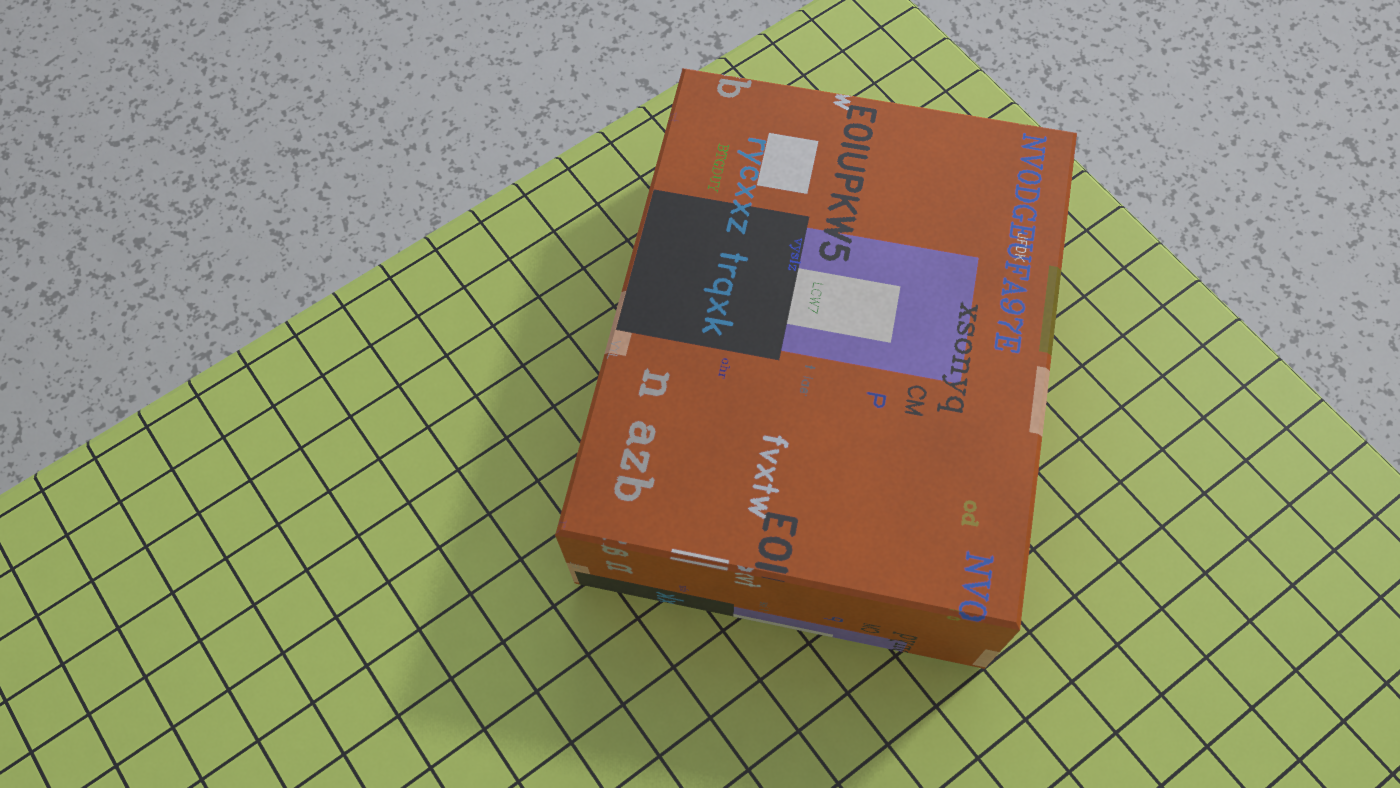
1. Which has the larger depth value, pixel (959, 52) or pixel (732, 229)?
pixel (959, 52)
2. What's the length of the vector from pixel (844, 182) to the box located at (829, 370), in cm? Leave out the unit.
3.4
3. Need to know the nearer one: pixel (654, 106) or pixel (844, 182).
pixel (844, 182)
